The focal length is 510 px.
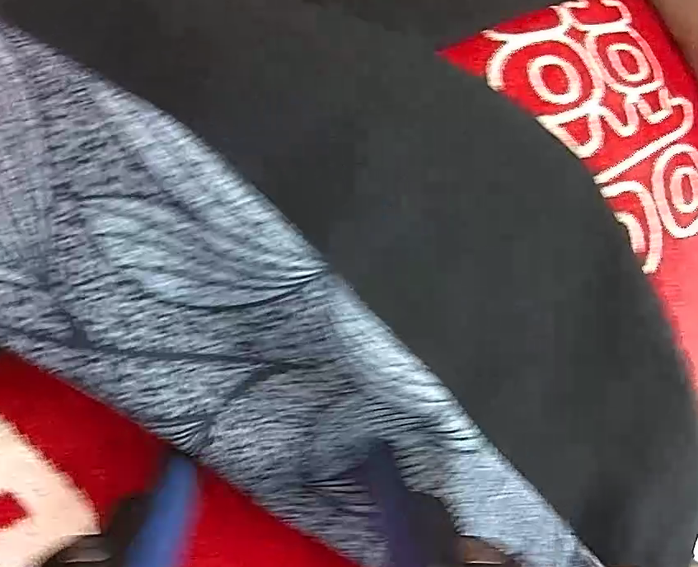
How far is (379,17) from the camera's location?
0.536 ft

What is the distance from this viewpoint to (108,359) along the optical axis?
104 mm

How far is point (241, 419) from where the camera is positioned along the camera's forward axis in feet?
0.358

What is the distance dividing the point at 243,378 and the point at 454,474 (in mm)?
56

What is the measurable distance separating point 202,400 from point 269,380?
0.016 metres

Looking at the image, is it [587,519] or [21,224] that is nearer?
[21,224]

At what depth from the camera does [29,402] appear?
112 millimetres

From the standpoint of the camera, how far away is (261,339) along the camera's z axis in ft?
0.354

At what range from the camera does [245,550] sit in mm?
119

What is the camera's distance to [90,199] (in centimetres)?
9.9

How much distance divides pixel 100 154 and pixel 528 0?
0.577 ft

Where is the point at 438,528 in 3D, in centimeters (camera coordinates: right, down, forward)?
(1.8, 4.5, 8.6)

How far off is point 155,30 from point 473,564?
13.3 centimetres

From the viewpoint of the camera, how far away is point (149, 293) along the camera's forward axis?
0.338 ft

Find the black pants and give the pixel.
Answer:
(400, 156)

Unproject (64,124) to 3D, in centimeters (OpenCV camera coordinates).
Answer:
(-6.3, -3.7, 9.8)
